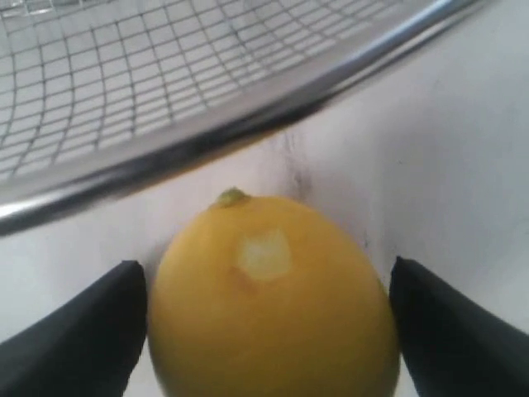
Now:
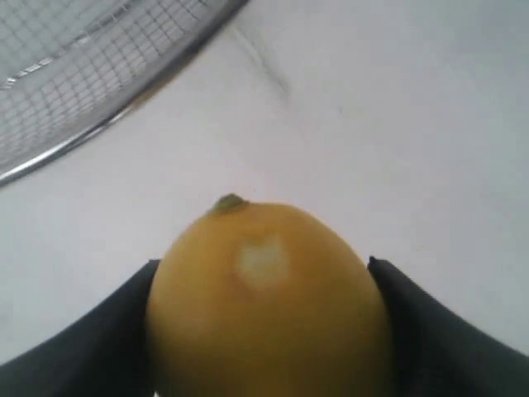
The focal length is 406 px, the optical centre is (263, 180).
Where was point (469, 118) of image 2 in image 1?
[517, 306]
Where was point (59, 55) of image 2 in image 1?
out of view
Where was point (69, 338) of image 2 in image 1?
on the gripper
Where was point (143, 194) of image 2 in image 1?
[24, 281]
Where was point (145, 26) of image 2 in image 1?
[119, 27]
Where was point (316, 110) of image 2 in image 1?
hidden
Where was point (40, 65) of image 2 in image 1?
out of view
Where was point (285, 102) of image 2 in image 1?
hidden
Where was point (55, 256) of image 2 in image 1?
out of view
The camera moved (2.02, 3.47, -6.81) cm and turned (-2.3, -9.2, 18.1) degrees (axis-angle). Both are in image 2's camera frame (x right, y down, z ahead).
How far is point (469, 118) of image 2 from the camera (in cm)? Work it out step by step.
Same point in image 1: (517, 306)
Lens distortion: small
With the camera's turn undone = (517, 306) rotated by (2.3, 9.2, -18.1) degrees = (644, 198)
Parallax in x = 644 - 469 = 175 px
Pixels from centre = 644 - 263 = 381 px
Depth = (focal length * move right - pixels from centre * move ahead) / parallax = (406 * 2.02 - 381 * (-6.81)) / 175 = (820.12 - (-2594.61)) / 175 = 3414.73 / 175 = 19.5 cm
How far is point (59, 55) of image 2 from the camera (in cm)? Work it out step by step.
Same point in image 1: out of view, so can't triangulate
Depth by eye ~ 18.8 cm
